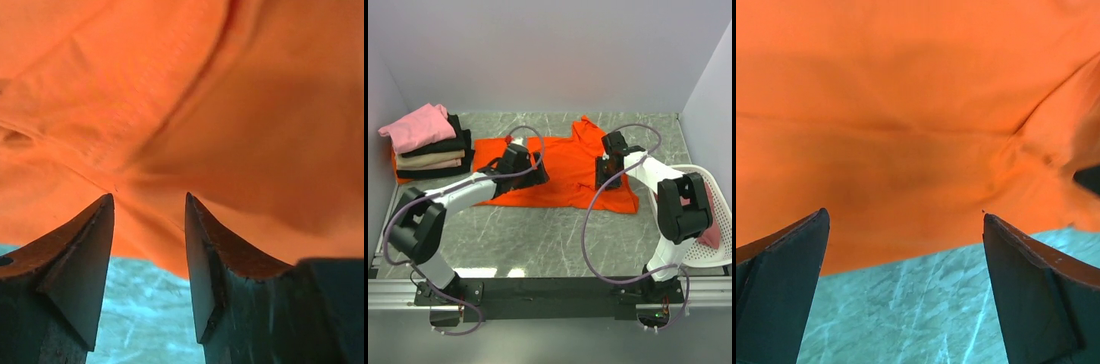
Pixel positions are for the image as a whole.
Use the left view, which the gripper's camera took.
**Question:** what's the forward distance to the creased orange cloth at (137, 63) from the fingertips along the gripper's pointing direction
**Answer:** 47mm

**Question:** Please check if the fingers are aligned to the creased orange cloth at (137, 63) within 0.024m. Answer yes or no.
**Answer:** no

